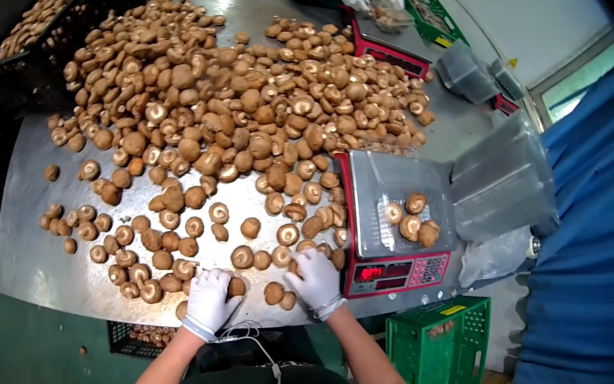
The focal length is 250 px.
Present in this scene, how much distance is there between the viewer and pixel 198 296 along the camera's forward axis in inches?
14.42

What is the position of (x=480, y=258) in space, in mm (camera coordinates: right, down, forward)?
(479, 164, 547)

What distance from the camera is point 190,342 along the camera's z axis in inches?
12.80

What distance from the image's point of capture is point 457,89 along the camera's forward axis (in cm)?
88.5

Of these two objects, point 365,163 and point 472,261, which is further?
point 472,261

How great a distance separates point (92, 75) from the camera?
39.0 cm

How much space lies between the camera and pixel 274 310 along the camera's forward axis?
18.74 inches

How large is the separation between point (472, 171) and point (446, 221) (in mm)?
236

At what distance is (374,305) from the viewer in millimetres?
541

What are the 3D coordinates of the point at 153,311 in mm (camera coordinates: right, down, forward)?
(-316, 246, 410)

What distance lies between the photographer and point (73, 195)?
0.411 m

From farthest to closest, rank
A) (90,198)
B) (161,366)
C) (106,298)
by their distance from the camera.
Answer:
(90,198) > (106,298) > (161,366)

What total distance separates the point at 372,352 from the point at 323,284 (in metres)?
0.154

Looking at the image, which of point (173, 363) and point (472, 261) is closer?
point (173, 363)

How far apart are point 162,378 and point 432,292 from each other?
67.3cm

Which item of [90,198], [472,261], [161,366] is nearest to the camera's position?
[161,366]

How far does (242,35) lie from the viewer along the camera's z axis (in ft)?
2.038

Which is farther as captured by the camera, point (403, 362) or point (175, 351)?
point (403, 362)

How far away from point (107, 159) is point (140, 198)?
0.450ft

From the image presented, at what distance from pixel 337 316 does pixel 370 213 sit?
20.4 centimetres

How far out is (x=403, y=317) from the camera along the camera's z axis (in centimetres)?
74.4

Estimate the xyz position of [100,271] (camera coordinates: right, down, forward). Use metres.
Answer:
(-0.447, 0.165, 0.390)

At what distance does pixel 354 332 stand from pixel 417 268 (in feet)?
0.796
